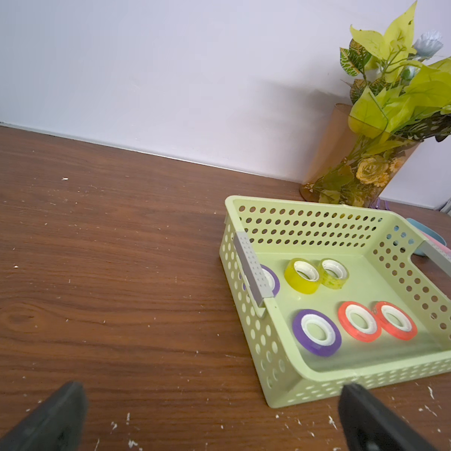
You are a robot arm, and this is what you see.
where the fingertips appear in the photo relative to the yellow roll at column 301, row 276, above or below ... below
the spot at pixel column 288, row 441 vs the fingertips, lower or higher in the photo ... lower
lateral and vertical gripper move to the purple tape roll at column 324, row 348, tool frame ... right by 4.9in and down by 5.4in
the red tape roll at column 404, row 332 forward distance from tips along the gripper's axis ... 7.2in
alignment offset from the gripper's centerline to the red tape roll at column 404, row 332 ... right by 9.8in and down by 6.2in
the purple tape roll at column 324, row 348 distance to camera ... 11.1in
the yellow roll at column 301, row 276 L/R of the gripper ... right
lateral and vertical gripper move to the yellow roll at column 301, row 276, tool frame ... right by 4.6in and down by 3.9in
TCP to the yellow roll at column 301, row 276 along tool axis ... 8.6in
